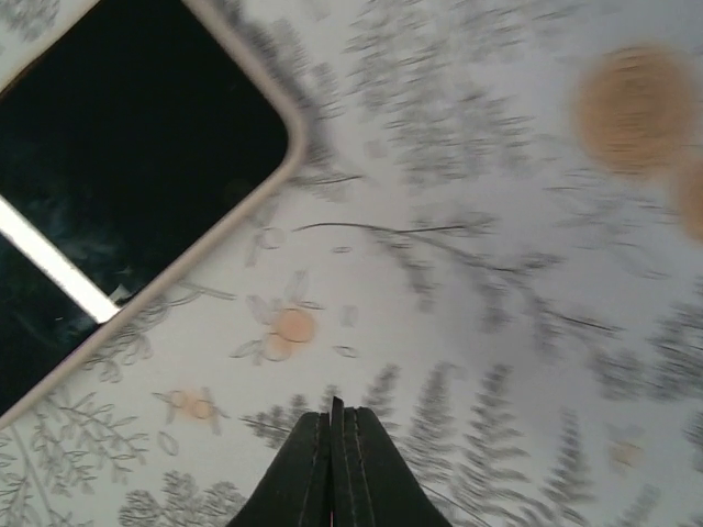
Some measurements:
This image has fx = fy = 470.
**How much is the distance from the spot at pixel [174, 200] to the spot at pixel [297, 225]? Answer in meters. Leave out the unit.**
0.039

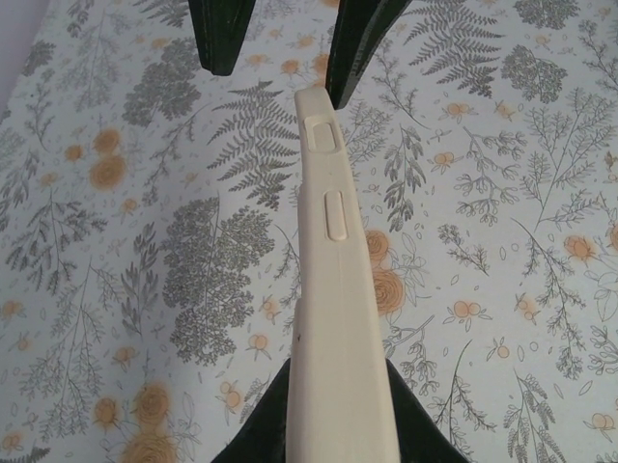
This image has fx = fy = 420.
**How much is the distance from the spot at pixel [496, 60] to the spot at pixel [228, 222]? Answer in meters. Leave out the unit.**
0.309

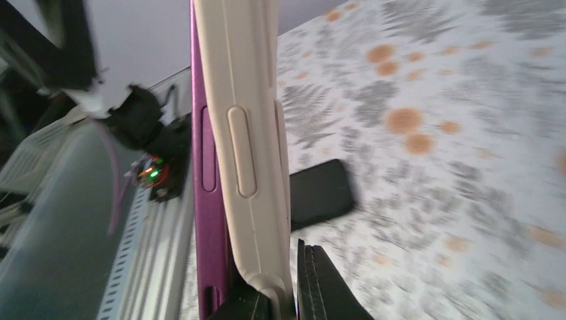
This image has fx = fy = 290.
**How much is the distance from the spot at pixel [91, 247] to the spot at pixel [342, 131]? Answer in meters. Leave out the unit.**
0.476

